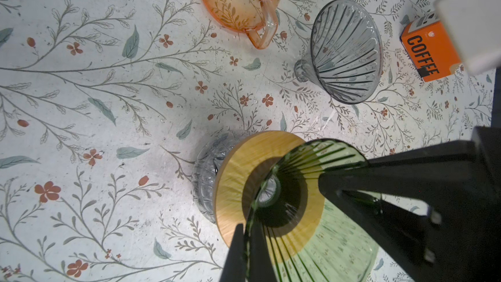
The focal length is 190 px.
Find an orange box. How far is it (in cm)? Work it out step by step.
Pixel: (425, 39)
Edge pixels: (415, 20), (444, 76)
Apparent span = sqrt((444 - 415)^2 + (76 - 20)^2) = 63 px
Real span ≈ 11.7 cm
Depth = focal length * real span / apparent span = 190 * 11.7 / 63 = 35.3 cm
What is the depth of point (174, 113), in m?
0.230
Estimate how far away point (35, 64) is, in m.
0.185
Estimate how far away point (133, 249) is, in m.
0.214
